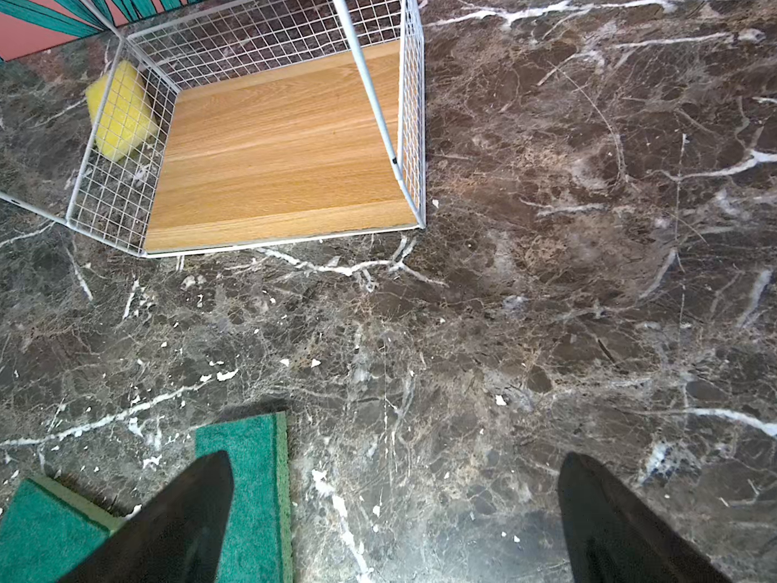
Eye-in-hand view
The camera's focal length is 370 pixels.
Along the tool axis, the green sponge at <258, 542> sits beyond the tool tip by 9.0 centimetres.
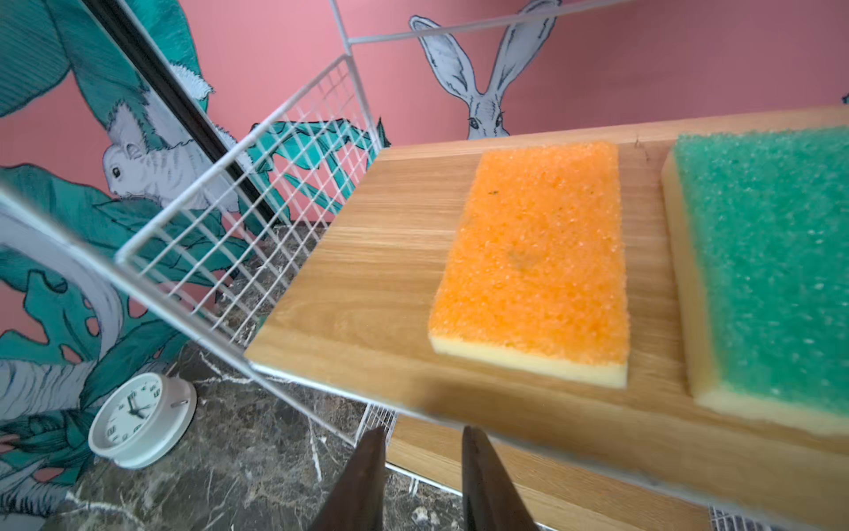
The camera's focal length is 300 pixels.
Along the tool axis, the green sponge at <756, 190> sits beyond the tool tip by 5.0 centimetres.
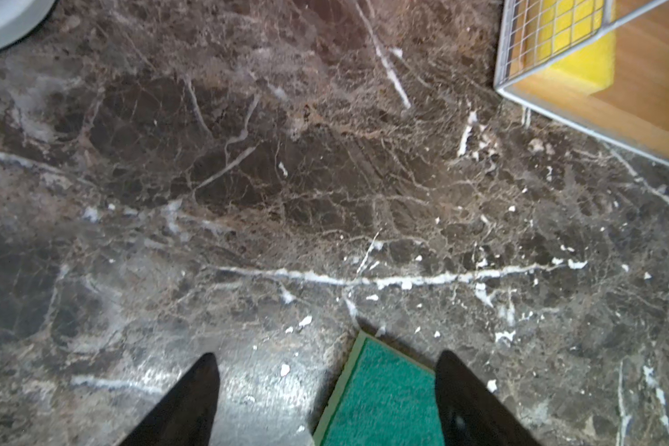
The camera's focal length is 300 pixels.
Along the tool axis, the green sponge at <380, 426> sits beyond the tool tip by 4.5 centimetres.
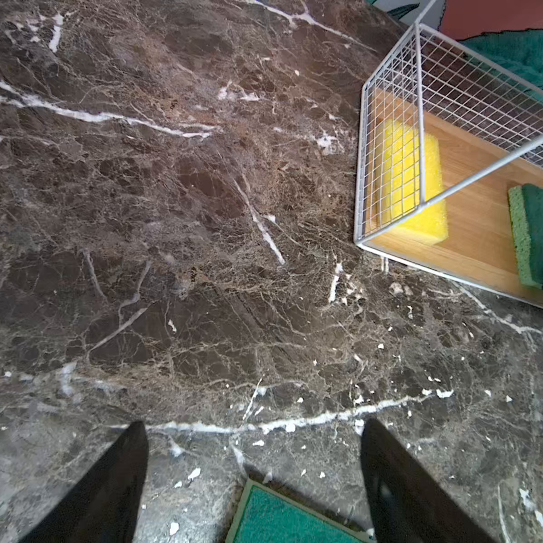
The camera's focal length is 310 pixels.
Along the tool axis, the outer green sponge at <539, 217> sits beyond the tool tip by 28.1 centimetres.
